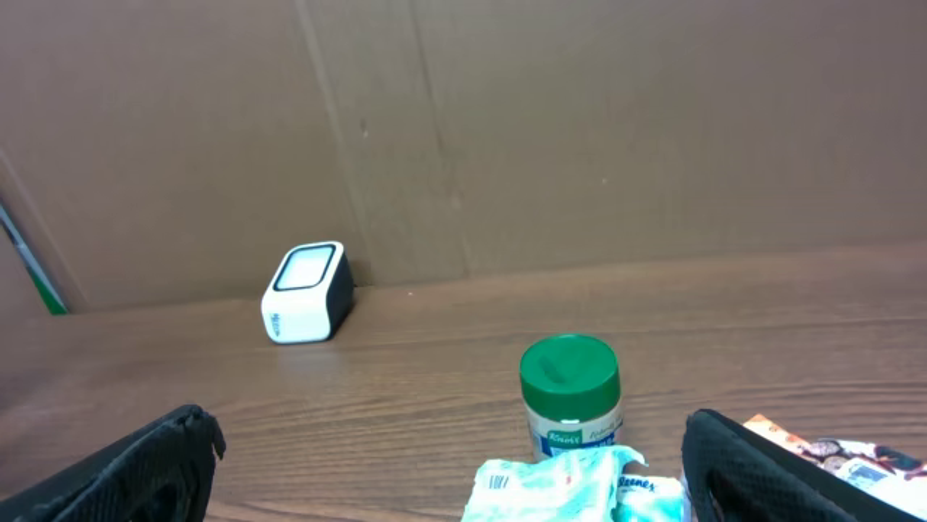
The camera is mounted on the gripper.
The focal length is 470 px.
Lining the jaws up with the green packet at (574, 486) requires a translation of 0.067 m to the right and 0.164 m down.
Horizontally, the green lid is offset from the gripper to the right.
The green packet at (574, 486) sits 0.274 m from the camera.
